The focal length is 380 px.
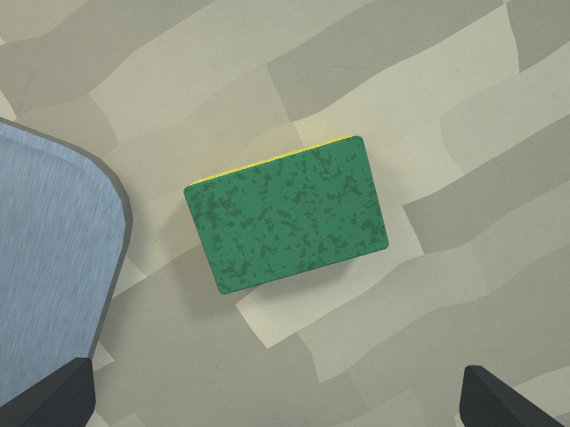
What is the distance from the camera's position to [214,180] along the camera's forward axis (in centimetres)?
19.5

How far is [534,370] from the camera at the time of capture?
25.6cm

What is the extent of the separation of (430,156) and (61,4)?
222mm

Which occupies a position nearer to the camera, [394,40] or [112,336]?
[394,40]

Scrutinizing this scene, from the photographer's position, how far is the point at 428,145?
0.224m

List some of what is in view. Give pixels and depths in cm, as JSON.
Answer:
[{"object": "sponge", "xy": [288, 213], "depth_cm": 19.9}]

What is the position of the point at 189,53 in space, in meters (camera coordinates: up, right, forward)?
(0.089, -0.053, 0.212)

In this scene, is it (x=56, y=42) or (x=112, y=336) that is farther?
(x=112, y=336)

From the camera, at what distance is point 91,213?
0.745ft

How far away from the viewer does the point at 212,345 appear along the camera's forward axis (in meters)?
0.250

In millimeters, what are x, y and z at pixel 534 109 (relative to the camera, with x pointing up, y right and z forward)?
(60, 144, 220)

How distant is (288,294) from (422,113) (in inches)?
5.33

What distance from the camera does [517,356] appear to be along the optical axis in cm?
25.4

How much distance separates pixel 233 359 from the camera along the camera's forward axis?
0.252 m

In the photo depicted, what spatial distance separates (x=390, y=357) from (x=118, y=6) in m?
0.266

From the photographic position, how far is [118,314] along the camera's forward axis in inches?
9.62

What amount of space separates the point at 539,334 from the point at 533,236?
6.8 cm
